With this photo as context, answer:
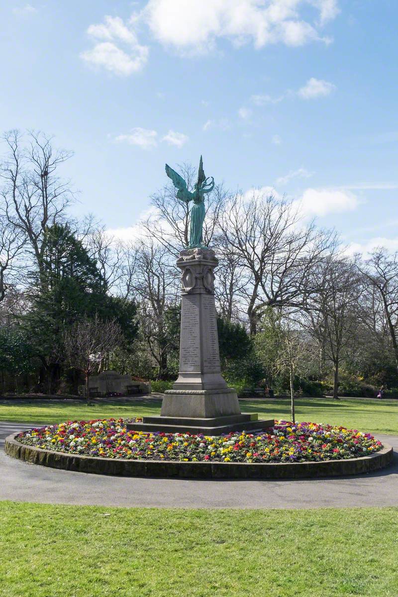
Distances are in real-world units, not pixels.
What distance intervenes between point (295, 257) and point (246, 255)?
399 cm

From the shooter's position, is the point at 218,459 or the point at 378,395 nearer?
the point at 218,459

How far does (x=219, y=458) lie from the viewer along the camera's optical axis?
1013cm

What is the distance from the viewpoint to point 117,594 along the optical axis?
462 cm

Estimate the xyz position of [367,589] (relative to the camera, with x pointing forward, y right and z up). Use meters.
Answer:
(4.75, 1.45, -2.50)

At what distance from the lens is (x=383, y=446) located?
12.2 metres

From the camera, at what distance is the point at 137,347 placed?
138 feet

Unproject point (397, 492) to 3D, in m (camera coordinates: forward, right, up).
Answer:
(8.68, 3.11, -3.04)

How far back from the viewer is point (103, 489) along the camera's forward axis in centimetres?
859

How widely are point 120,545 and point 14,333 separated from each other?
3005cm

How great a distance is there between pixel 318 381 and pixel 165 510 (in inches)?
1624

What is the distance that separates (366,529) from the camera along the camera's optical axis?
6.38 m

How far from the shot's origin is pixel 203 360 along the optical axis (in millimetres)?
13734

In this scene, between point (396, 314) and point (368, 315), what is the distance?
307 cm

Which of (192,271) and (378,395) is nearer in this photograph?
(192,271)

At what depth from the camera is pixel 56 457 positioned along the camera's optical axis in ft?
34.2

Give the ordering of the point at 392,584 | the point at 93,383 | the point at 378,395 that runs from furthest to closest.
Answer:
the point at 378,395 > the point at 93,383 > the point at 392,584

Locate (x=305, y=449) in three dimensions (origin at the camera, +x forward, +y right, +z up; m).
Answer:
(10.69, 2.06, -2.91)

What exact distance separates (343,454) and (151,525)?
5355mm

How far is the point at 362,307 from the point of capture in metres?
49.2

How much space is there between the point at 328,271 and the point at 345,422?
23845mm

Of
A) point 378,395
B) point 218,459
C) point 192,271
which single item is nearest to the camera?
point 218,459

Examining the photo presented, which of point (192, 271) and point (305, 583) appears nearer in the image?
point (305, 583)
